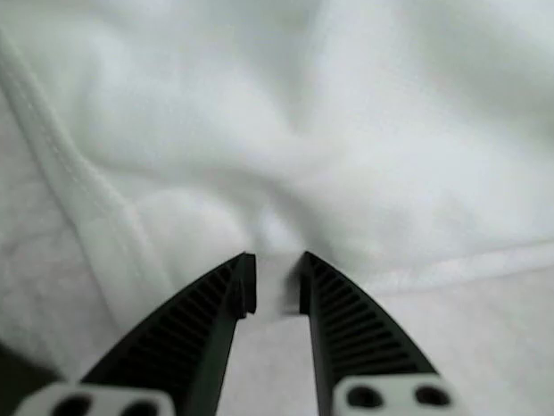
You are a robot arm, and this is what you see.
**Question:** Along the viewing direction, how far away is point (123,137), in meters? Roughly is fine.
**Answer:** 0.12m

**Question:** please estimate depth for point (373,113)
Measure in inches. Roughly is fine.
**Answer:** 5in

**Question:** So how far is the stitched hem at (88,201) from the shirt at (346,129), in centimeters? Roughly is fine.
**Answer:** 8cm

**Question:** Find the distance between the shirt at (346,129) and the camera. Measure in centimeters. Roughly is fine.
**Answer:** 12cm

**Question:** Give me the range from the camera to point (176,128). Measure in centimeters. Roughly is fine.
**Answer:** 11cm

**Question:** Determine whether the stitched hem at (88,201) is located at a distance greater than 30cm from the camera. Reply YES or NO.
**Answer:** NO

